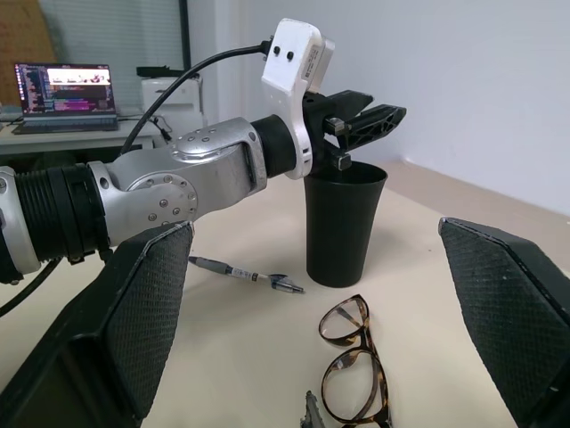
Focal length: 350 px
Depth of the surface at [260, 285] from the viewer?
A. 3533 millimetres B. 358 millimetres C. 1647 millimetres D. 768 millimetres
B.
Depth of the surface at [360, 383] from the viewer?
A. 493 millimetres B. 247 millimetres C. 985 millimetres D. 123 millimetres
B.
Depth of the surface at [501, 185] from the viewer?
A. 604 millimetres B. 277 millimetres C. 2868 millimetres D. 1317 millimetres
A.
